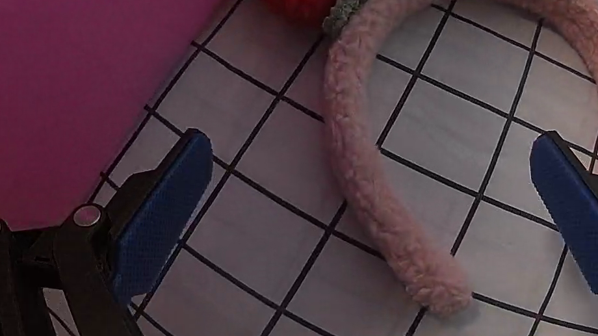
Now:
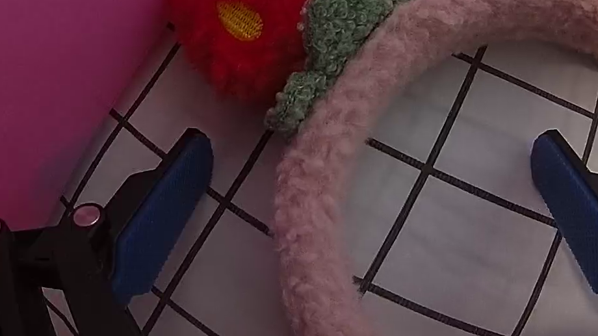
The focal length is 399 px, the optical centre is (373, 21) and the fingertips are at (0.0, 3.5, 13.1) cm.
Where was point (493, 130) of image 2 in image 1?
[459, 52]
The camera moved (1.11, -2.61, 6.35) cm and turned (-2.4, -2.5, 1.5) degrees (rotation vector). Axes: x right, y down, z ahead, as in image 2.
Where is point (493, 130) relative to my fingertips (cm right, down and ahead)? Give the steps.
In image 1: (459, 52)
Lens distortion: small
Corrected for the turn = (459, 52) rotated by (2.4, 2.5, -1.5) degrees = (478, 33)
Shift in y = 33 - 130 = -97 px
Pixels from centre = 33 - 21 = 12 px
Depth = (focal length * move down - pixels from centre * move ahead) / shift = (399 * (-2.61) - 12 * 6.35) / (-97) = (-1041.39 - 76.2) / (-97) = -1117.59 / (-97) = 11.5 cm
Right of the camera ~ 3.7 cm
Down from the camera ~ 3.4 cm
Offset = (right, down, depth) - fingertips = (3.7, 3.4, 11.5) - (0.0, 3.5, 13.1) = (3.7, -0.1, -1.6) cm
Between the fingers? maybe
